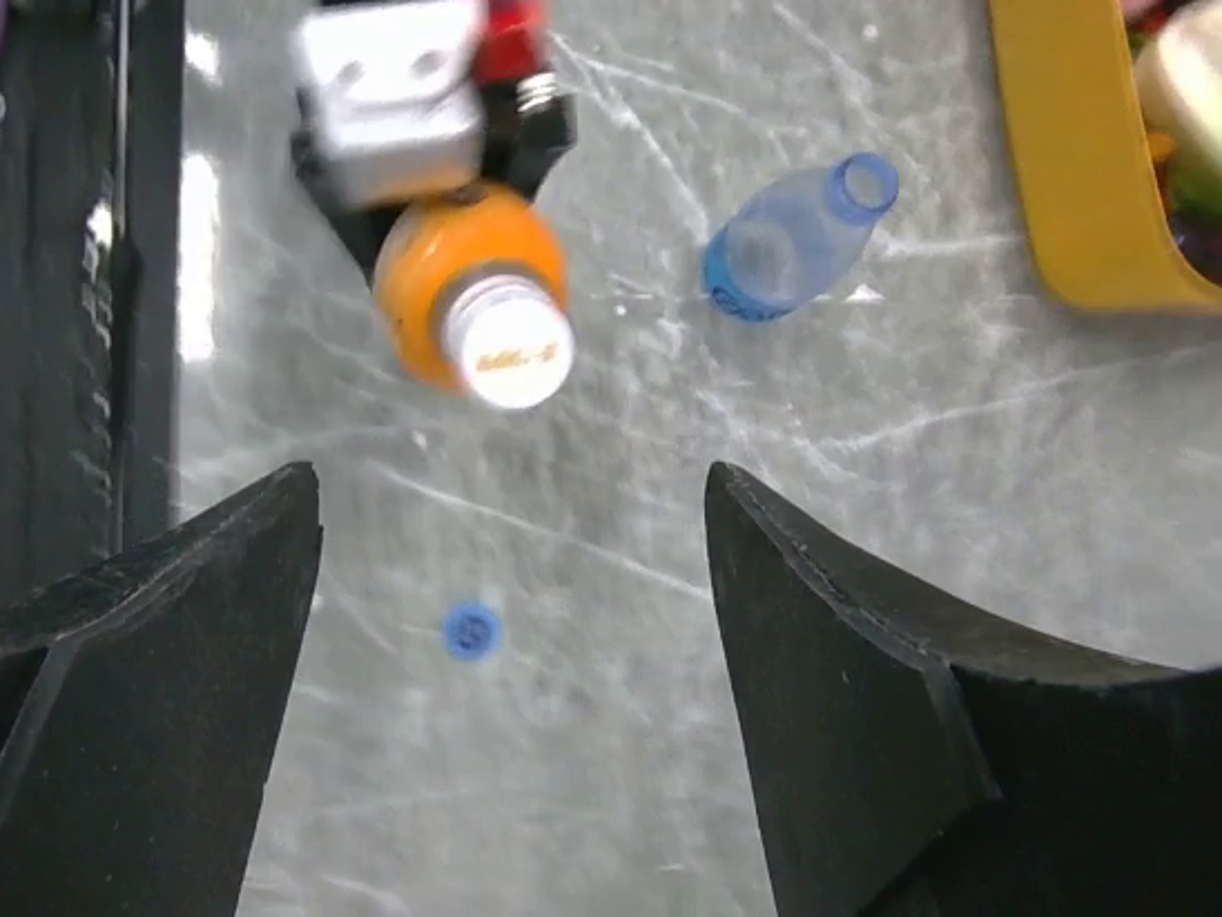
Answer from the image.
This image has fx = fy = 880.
In terms of actual size, which is smaller: the white cap near (507, 342) or the bottle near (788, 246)?
Options: the bottle | the white cap
Answer: the white cap
Given a maximum jaw aperture of 70 millimeters, is the small round blue plastic cap near (471, 628) narrow enough to be grasped between the jaws?
Options: No | Yes
Answer: Yes
To reach the white cap near (507, 342), does the bottle need to go left or right, judging by the image?
Options: right | left
Answer: left
If the small round blue plastic cap near (471, 628) stays put, does the white cap near (507, 342) need a nudge closer to the camera or farther from the camera to meet it?
Options: closer | farther
Answer: farther
With the small round blue plastic cap near (471, 628) as the fixed target, is the bottle moved down or up in the image?
Options: down | up
Answer: down
Answer farther or closer: relative to the camera, which way must the white cap near (507, 342) move to reach the bottle?
Options: closer | farther
Answer: farther
